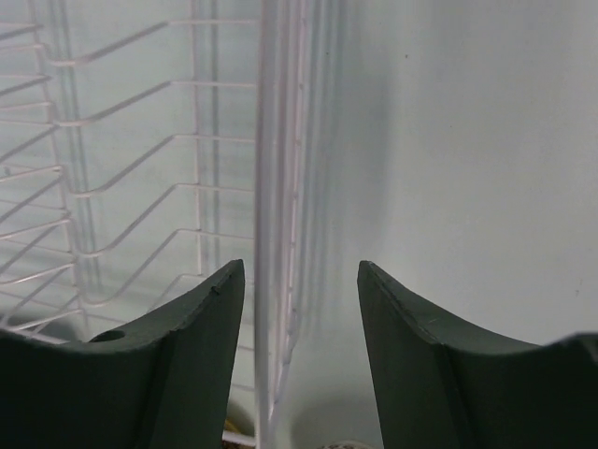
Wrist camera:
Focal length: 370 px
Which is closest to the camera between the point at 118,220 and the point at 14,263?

The point at 118,220

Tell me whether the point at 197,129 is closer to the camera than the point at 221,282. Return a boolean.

False

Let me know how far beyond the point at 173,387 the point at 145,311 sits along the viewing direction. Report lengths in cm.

22.1 cm

